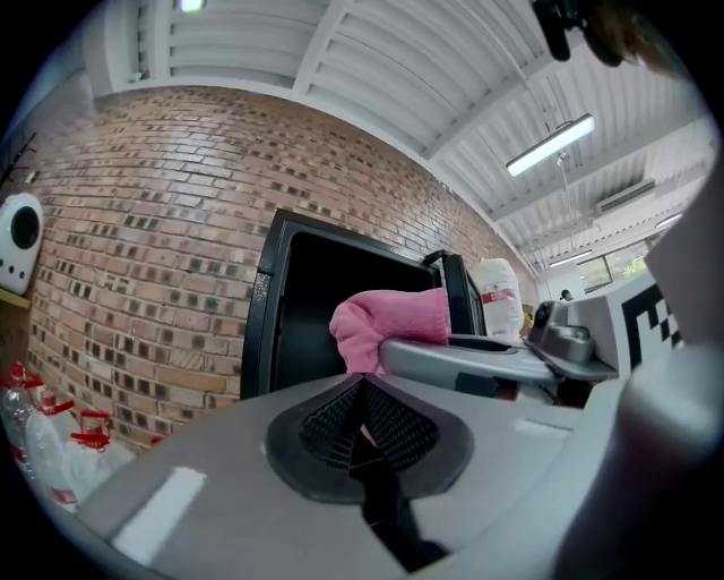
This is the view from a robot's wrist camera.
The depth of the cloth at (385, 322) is 0.121 m.
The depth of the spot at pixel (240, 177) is 0.567 m.
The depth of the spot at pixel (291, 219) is 0.248 m.
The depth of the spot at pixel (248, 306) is 0.497 m.
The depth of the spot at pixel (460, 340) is 0.131 m.
